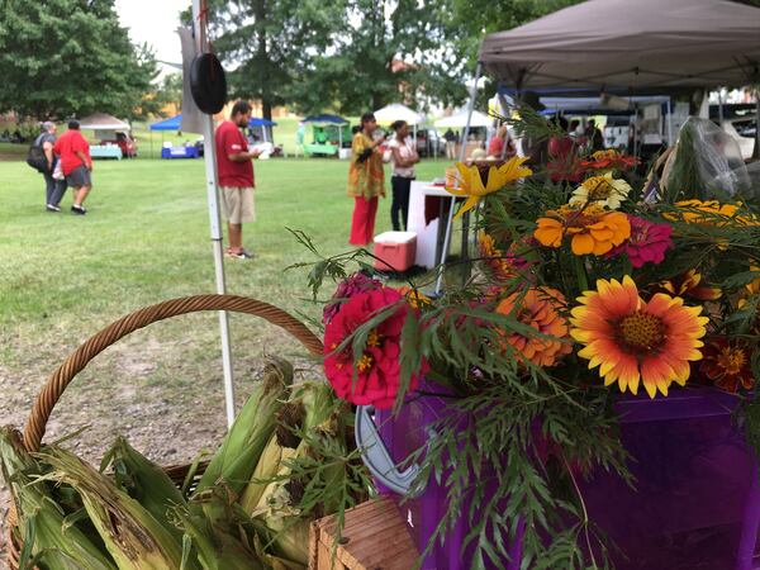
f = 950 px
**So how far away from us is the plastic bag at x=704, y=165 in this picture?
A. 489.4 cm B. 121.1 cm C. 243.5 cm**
C

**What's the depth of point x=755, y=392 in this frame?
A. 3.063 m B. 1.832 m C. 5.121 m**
B

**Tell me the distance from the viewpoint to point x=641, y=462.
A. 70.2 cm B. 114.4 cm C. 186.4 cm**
C

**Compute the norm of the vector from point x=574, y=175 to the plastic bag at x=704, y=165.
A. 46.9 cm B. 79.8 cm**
A

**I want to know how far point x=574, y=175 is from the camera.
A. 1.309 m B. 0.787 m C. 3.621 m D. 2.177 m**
D

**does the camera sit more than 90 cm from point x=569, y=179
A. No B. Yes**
B

